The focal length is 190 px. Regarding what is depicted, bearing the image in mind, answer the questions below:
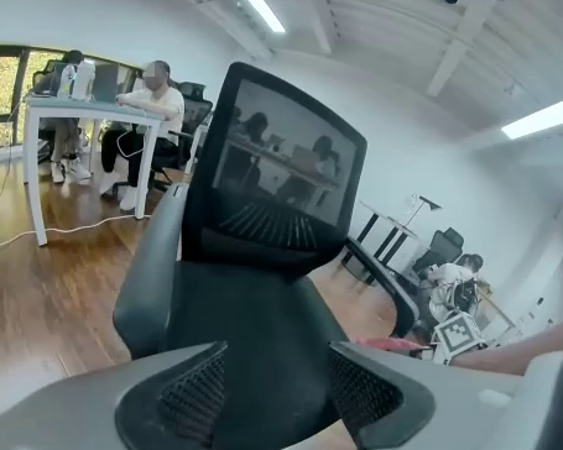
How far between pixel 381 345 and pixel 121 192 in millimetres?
1928

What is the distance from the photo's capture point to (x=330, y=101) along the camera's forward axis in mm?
2664

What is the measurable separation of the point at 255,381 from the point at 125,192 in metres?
1.612

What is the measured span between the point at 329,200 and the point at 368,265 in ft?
0.724

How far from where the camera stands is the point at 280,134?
46.9cm

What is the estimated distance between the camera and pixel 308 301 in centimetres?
54.7

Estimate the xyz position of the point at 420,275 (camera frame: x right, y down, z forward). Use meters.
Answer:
(1.863, 0.610, 2.121)

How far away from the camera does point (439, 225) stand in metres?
2.348

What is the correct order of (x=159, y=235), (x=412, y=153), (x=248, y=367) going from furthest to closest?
1. (x=412, y=153)
2. (x=248, y=367)
3. (x=159, y=235)

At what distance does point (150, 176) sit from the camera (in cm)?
149.8

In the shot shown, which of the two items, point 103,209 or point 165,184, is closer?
point 103,209

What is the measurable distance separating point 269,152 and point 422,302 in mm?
2097

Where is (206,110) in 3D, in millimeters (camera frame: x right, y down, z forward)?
(-654, -1041, 1509)

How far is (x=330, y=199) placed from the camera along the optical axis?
56.0cm

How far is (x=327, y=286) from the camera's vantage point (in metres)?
1.558

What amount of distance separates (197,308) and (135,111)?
1170 mm

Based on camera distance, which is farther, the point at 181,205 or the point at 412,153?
the point at 412,153

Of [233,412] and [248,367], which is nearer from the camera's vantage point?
[233,412]

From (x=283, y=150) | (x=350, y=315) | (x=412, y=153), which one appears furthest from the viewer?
(x=412, y=153)

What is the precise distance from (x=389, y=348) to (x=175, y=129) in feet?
5.682

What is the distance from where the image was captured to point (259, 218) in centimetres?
47.5

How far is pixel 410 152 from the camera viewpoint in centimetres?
236.7

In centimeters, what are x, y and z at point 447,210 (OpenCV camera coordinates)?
(242.6, -29.4, 227.2)
